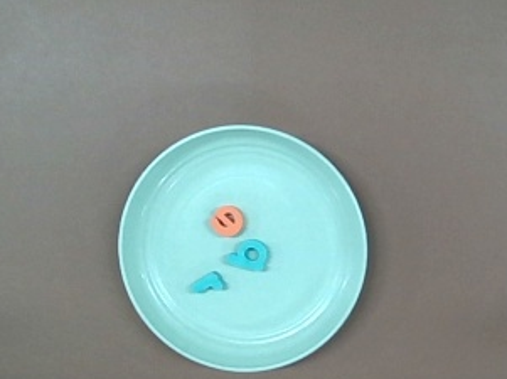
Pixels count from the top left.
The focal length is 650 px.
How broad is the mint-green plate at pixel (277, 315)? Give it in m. Around 0.199 metres
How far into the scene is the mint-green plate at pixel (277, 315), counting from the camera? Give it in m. Around 0.548 metres
